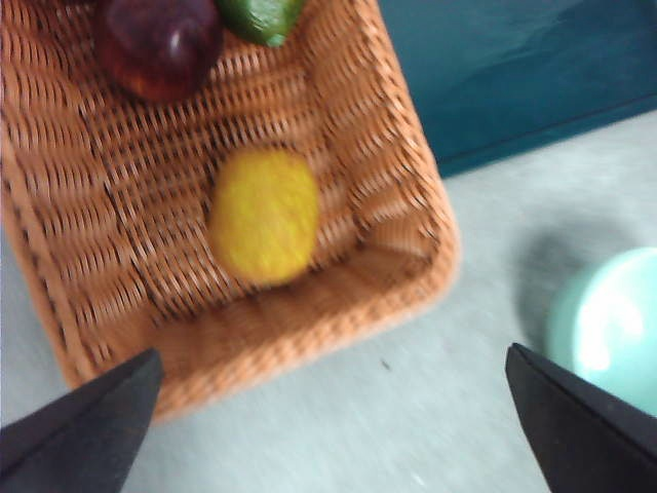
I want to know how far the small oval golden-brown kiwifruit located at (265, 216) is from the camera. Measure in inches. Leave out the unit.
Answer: 9.1
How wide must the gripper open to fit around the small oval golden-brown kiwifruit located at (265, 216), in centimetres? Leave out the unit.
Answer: 5.5
